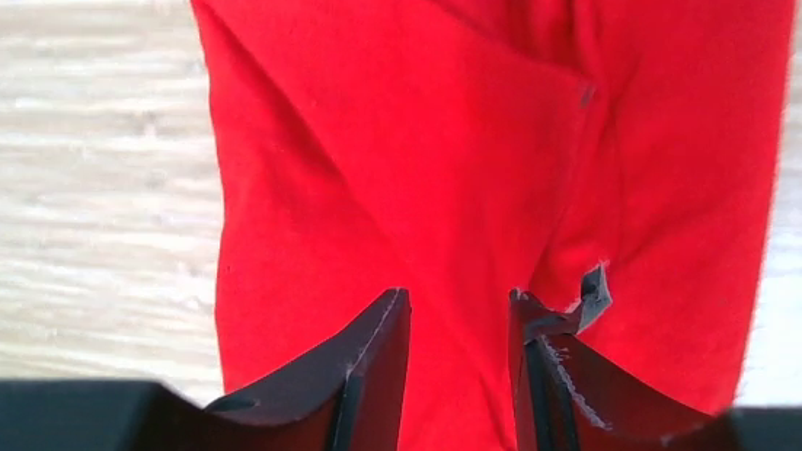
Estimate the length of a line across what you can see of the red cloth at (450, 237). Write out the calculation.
Real size: about 20.6 cm
Opposite edges: (223, 237), (763, 237)
Size in the image = 763 - 223 = 540 px
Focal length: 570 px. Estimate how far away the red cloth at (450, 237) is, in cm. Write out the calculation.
Distance from the camera = focal length * real size / size in the image = 570 * 20.6 / 540 = 21.7 cm
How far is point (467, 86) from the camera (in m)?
0.200
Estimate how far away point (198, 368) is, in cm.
26.8
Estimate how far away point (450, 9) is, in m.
0.196
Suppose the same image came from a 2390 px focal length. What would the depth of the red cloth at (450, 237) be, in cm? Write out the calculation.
Distance from the camera = focal length * real size / size in the image = 2390 * 20.6 / 540 = 91.2 cm
